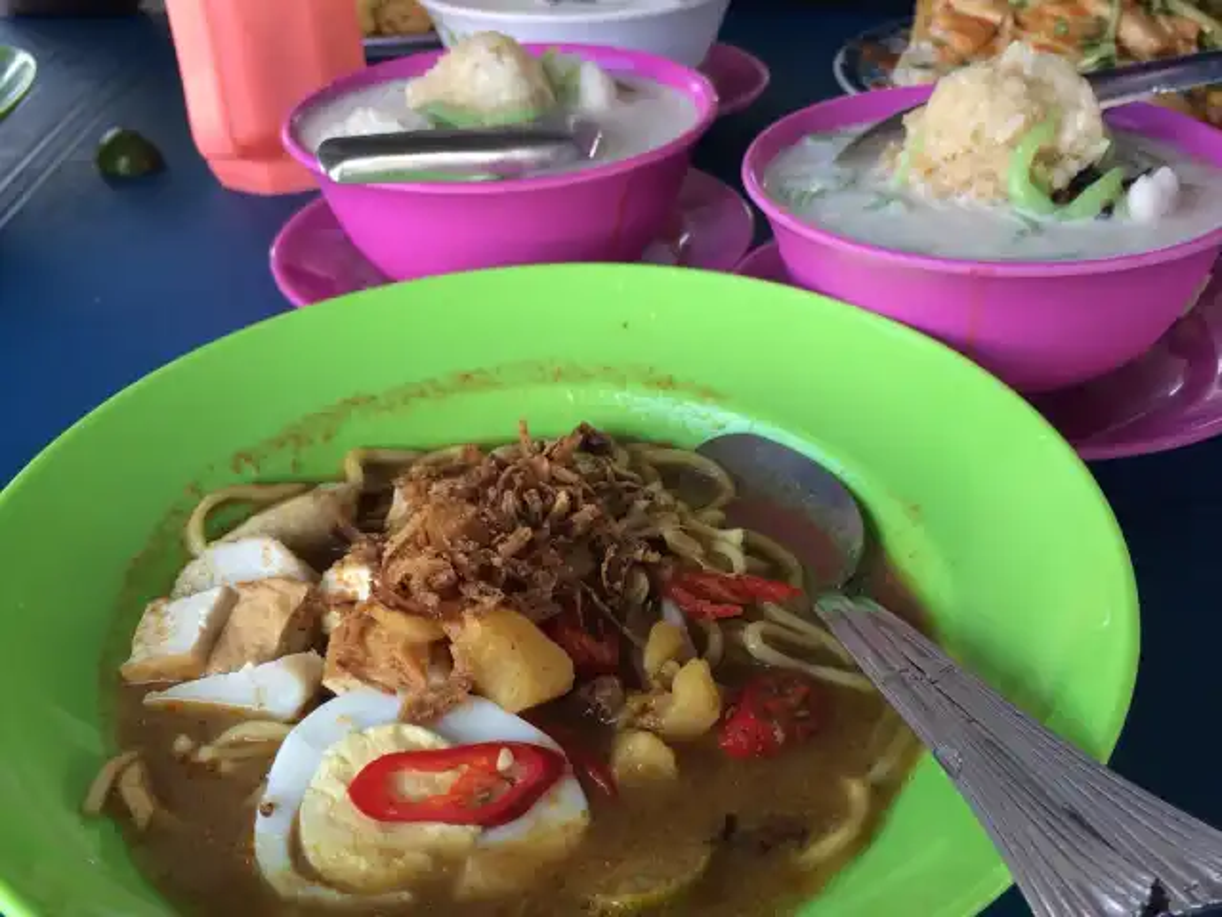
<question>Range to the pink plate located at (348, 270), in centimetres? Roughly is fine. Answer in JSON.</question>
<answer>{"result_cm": 52}</answer>
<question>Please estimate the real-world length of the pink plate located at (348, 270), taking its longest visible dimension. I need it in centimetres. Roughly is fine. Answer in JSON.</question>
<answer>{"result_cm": 14}</answer>
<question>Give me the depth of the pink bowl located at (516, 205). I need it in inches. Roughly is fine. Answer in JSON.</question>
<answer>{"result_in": 18}</answer>
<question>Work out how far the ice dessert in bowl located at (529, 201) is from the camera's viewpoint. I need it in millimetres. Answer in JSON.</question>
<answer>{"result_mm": 459}</answer>
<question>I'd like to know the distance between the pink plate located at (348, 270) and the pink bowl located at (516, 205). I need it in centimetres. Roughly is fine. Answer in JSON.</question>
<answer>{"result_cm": 8}</answer>
